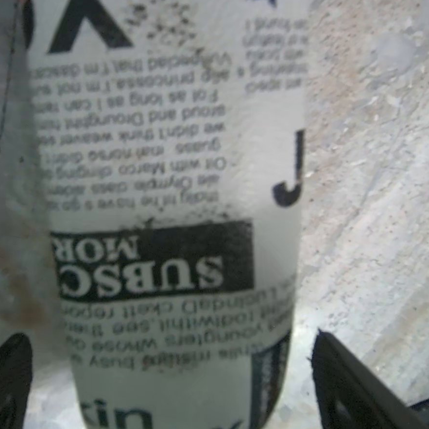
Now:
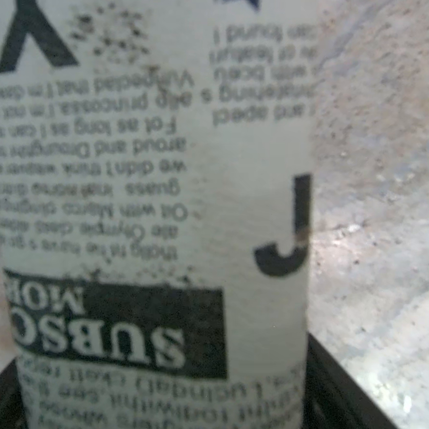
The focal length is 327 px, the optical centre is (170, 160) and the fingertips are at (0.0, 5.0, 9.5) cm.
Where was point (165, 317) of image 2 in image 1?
[208, 248]
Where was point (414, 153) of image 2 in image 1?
[347, 112]
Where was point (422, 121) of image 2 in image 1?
[352, 87]
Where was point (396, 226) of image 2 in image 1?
[337, 169]
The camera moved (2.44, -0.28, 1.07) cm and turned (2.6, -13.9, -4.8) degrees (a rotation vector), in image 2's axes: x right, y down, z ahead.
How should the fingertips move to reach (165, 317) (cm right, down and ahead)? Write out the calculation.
Same point in image 1: (208, 248)
Lens distortion: small
Without the rotation = (208, 248) rotated by (-2.6, 13.9, 4.8) degrees = (285, 276)
Parallax in x = 285 - 165 = 120 px
Pixels from centre = 285 - 170 = 115 px
Depth = (focal length × move right - pixels from centre × move ahead) / parallax = (327 × 2.44 - 115 × 1.07) / 120 = (797.88 - 123.05) / 120 = 674.83 / 120 = 5.6 cm
Right of the camera ≈ -0.1 cm
Down from the camera ≈ 2.5 cm
From the fingertips = (right, down, depth) - fingertips = (-0.1, 2.5, 5.6) - (0.0, 5.0, 9.5) = (-0.1, -2.5, -3.9) cm
If I closed now, would that point be between the fingertips? no
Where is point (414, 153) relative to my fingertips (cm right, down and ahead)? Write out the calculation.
Same point in image 1: (347, 112)
Lens distortion: small
Without the rotation = (347, 112) rotated by (-2.6, 13.9, 4.8) degrees = (470, 141)
Parallax in x = 470 - 414 = 56 px
Pixels from centre = 470 - 170 = 300 px
Depth = (focal length × move right - pixels from centre × move ahead) / parallax = (327 × 2.44 - 300 × 1.07) / 56 = (797.88 - 321) / 56 = 476.88 / 56 = 8.5 cm
Right of the camera = (x - centre x) × depth / focal length = (414 - 170) × 8.5 / 327 = 6.3 cm
Down from the camera = (y - centre y) × depth / focal length = (153 - 160) × 8.5 / 327 = -0.2 cm
From the fingertips = (right, down, depth) - fingertips = (6.3, -0.2, 8.5) - (0.0, 5.0, 9.5) = (6.3, -5.2, -1.0) cm
If I closed now, would that point be between the fingertips? no
